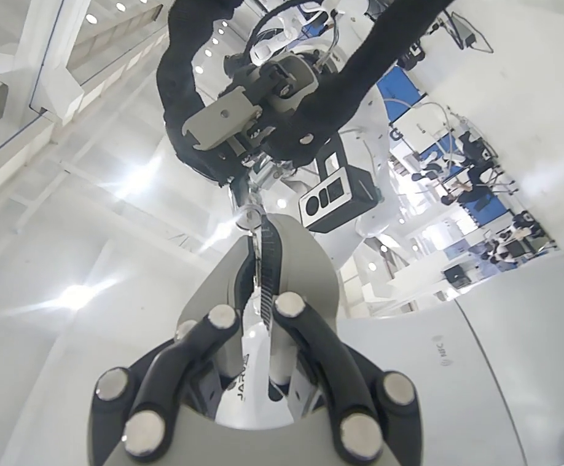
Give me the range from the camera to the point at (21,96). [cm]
Approximately 328.8 cm
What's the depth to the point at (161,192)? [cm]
Approximately 421.8 cm
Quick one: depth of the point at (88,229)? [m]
Approximately 3.333 m
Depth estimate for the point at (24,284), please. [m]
Approximately 2.672 m
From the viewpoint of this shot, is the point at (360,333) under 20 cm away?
No
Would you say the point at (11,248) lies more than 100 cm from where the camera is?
Yes
